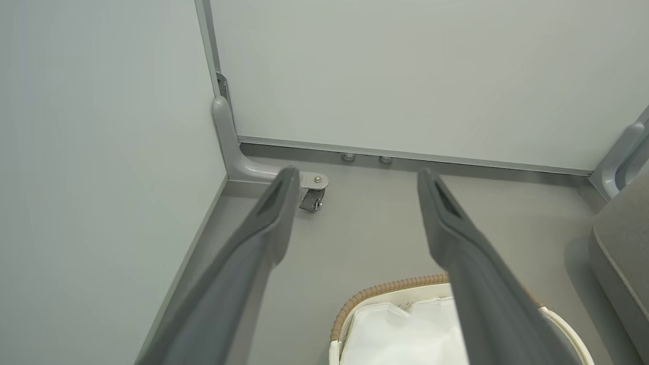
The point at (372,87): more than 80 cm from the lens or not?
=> nope
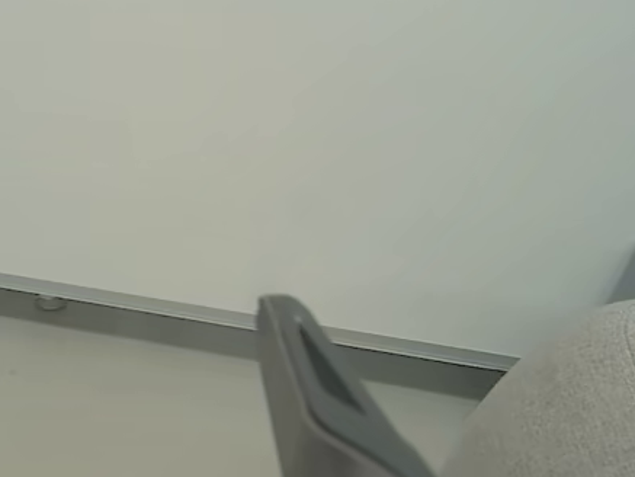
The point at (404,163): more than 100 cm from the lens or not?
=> nope
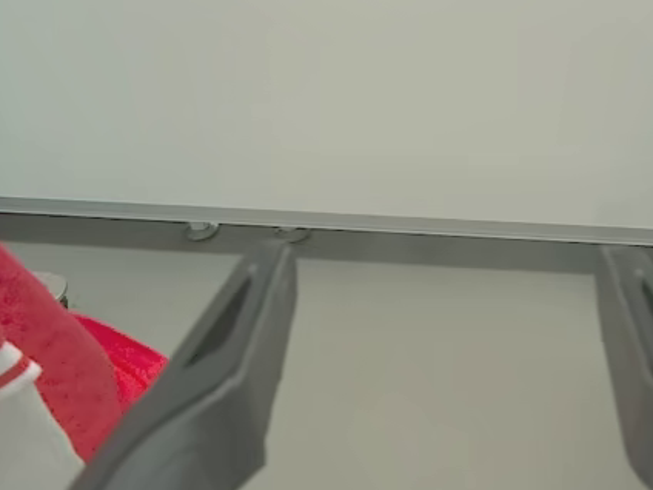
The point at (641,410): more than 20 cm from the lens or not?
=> nope
